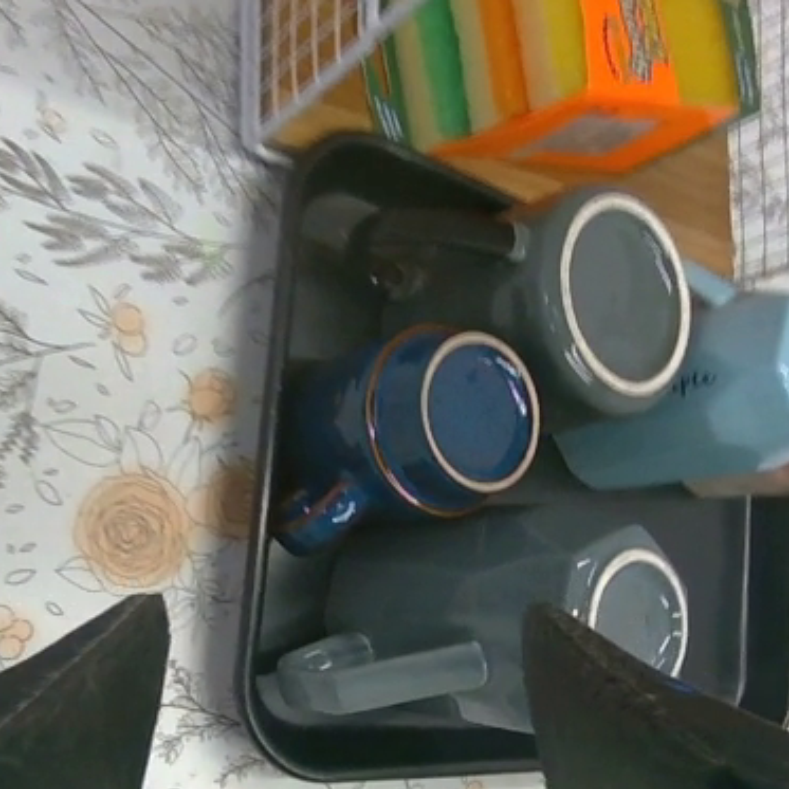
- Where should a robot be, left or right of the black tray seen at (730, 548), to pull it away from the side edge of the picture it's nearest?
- left
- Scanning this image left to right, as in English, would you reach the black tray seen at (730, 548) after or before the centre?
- after
